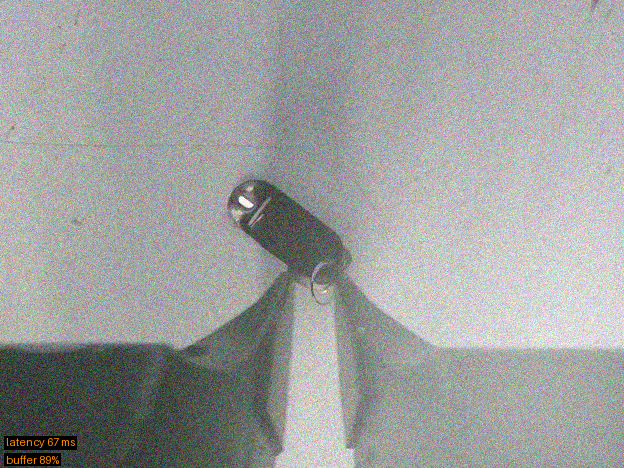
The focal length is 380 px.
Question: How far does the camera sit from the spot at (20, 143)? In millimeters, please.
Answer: About 134mm

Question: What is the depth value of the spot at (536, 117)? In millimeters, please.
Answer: About 137mm

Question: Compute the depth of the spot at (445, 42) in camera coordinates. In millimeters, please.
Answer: About 128mm

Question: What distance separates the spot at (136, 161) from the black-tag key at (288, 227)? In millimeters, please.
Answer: About 60mm

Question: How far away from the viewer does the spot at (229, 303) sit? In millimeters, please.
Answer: About 156mm

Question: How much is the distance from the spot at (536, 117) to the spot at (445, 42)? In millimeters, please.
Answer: About 44mm

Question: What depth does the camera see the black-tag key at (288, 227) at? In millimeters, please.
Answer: About 145mm

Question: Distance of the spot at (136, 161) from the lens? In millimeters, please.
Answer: About 137mm

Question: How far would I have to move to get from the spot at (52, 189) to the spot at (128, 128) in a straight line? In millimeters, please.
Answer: About 38mm

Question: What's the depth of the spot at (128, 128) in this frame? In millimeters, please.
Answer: About 133mm

